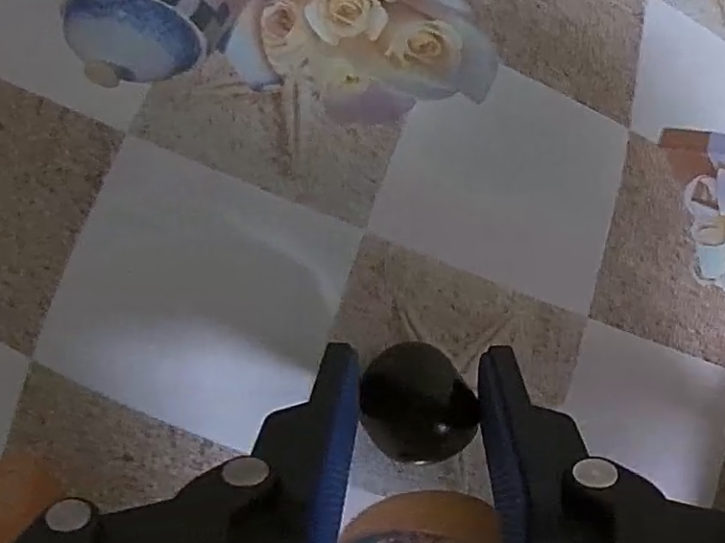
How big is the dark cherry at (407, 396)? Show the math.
Actual span ~ 2.8 cm
Endpoints: (377, 356), (453, 456)
Apparent span = sqrt((453 - 377)**2 + (456 - 356)**2) = 126 px
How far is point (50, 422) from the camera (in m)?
0.115
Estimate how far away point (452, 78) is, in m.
0.164
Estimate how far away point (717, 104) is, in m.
0.194
